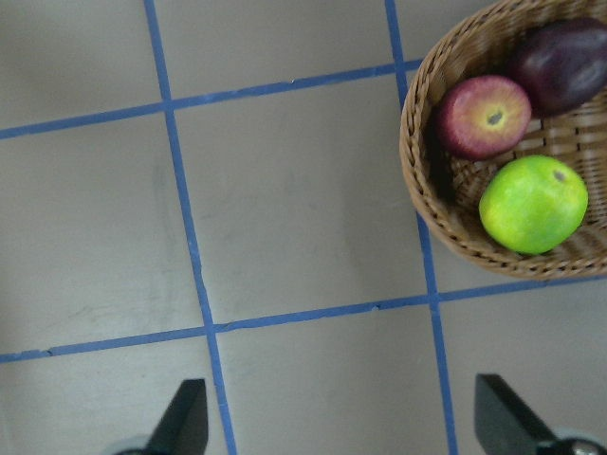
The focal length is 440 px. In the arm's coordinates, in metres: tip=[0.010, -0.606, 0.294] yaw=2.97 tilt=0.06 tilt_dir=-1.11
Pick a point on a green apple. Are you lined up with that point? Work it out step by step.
Green apple: pixel (534, 203)
Going straight down, the gripper lands at: (329, 268)
Offset right in the picture ≈ 0.163 m
Offset up in the picture ≈ 0.064 m
Picture right, in the arm's axes = (cos(yaw), sin(yaw)) = (cos(2.97), sin(2.97)) = (-0.985, 0.171)
Picture up, in the arm's axes = (-sin(yaw), cos(yaw)) = (-0.171, -0.985)
Move = offset right × picture right + offset up × picture up = 0.163 × (-0.985, 0.171) + 0.064 × (-0.171, -0.985) = (-0.171, -0.035) m
Goal = tip + move = (0.010, -0.606) + (-0.171, -0.035) = (-0.161, -0.641) m
Length of the move = √((-0.171)² + (-0.035)²) = 0.175 m
Lined up (within 0.02 m)? 0.175 ≥ 0.02, so no
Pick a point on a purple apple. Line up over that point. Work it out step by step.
Purple apple: pixel (484, 118)
Going straight down, the gripper lands at: (329, 268)
Offset right in the picture ≈ 0.128 m
Offset up in the picture ≈ 0.135 m
Picture right, in the arm's axes = (cos(yaw), sin(yaw)) = (cos(2.97), sin(2.97)) = (-0.985, 0.171)
Picture up, in the arm's axes = (-sin(yaw), cos(yaw)) = (-0.171, -0.985)
Move = offset right × picture right + offset up × picture up = 0.128 × (-0.985, 0.171) + 0.135 × (-0.171, -0.985) = (-0.149, -0.111) m
Goal = tip + move = (0.010, -0.606) + (-0.149, -0.111) = (-0.139, -0.717) m
Length of the move = √((-0.149)² + (-0.111)²) = 0.186 m
Lined up before the move (within 0.02 m)? 0.186 ≥ 0.02, so no
